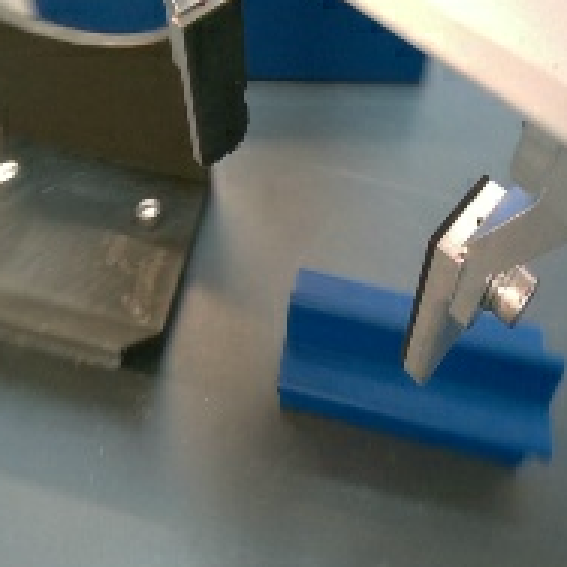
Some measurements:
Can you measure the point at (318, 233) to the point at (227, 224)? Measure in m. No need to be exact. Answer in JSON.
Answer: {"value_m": 0.05}
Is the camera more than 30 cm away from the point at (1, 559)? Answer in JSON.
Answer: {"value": false}
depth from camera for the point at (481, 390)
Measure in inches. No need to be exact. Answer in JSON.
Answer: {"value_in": 7}
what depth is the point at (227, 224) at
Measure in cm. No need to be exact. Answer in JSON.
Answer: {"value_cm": 24}
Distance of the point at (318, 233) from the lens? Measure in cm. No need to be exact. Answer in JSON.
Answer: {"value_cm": 24}
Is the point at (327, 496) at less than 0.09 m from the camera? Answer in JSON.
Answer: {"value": false}
